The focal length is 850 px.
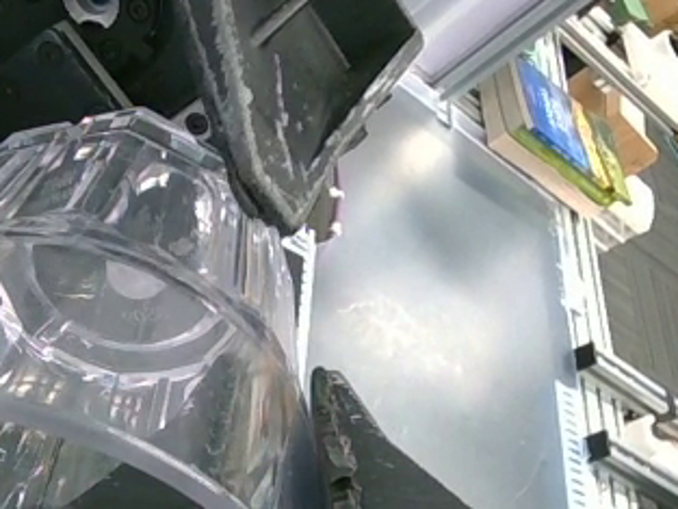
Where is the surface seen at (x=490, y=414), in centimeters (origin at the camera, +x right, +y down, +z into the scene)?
(14.1, 15.1, 79.6)

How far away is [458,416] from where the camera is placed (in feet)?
2.500

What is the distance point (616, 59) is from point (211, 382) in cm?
150.1

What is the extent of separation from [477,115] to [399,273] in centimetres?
34.5

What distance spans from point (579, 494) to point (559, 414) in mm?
84

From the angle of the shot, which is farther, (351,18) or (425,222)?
(425,222)

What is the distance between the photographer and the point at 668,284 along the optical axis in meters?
3.393

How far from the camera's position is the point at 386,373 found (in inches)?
28.43

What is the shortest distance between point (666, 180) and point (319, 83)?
4.089m

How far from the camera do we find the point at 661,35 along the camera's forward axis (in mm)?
1651

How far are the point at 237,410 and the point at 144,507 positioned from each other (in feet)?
0.058

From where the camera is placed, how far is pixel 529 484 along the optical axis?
79.0 cm

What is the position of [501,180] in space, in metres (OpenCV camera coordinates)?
(0.194, -0.088, 1.031)

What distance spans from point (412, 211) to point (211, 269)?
29.77 inches

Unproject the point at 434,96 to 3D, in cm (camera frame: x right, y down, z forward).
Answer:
(11.0, -18.4, 100.0)

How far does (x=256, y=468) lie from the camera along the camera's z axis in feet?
0.304

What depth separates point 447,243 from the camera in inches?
34.75

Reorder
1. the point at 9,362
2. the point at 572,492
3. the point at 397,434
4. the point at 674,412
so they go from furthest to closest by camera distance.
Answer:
the point at 674,412 → the point at 572,492 → the point at 397,434 → the point at 9,362

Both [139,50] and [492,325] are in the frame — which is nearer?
[139,50]

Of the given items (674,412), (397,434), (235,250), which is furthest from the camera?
(674,412)

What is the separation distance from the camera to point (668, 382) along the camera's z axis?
297.5 cm

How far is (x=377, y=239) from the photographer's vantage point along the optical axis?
0.803 metres

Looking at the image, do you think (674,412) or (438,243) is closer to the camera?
(438,243)
